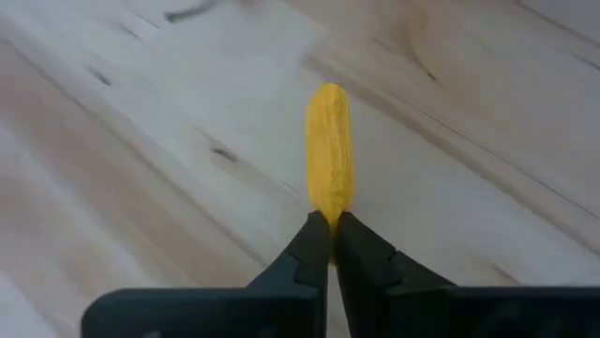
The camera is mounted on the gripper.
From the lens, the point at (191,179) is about 0.130m away.
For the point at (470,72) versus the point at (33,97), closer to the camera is the point at (470,72).
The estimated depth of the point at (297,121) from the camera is 0.129m.
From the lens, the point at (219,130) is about 0.133m away.
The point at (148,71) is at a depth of 0.144m.
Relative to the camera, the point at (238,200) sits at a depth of 0.125m.
